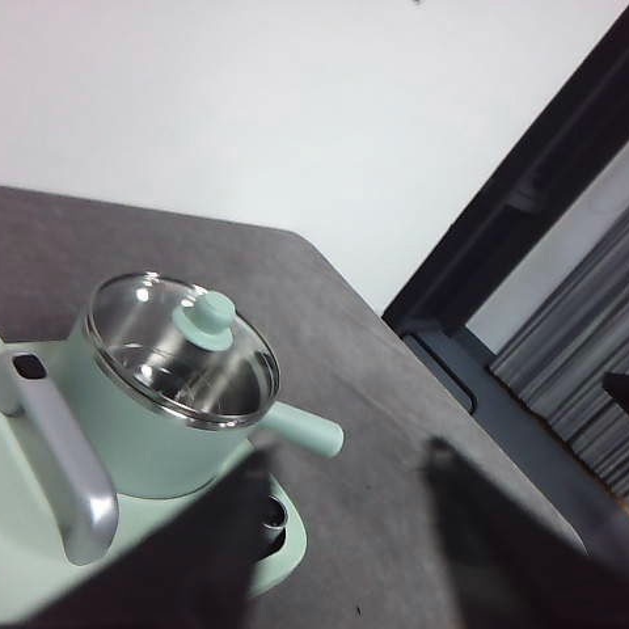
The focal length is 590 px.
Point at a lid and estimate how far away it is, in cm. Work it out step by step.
Pixel: (172, 340)
Edges: (89, 303), (276, 393)
Size in the image = √((276 - 89)² + (393 - 303)²) = 208 px
Actual size ≈ 15.3 cm
Depth = focal length · actual size / size in the image = 590 · 15.3 / 208 = 43.4 cm
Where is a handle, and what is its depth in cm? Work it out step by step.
Pixel: (17, 385)
Edges: (4, 351), (105, 551)
Size in the image = √((105 - 4)² + (551 - 351)²) = 224 px
Actual size ≈ 14.1 cm
Depth = focal length · actual size / size in the image = 590 · 14.1 / 224 = 37.1 cm
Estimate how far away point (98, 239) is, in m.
0.76
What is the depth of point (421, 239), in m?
1.65
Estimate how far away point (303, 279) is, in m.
1.05
